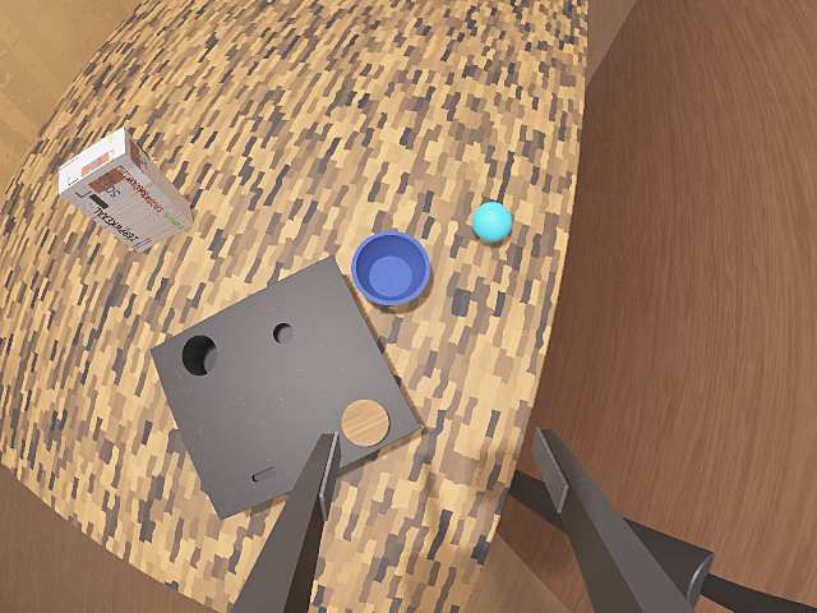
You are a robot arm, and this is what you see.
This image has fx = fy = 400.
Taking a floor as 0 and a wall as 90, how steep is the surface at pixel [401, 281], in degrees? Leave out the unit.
1
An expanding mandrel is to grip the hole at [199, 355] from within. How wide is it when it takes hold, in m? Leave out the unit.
0.035
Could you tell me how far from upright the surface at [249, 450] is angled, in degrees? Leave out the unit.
90
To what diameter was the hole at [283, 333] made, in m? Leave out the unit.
0.017
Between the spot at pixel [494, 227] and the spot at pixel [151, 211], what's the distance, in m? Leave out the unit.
0.336
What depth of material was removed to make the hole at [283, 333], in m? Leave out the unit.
0.013
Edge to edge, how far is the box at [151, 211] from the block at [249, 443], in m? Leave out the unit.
0.129
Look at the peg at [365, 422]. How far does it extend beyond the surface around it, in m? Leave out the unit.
0.008
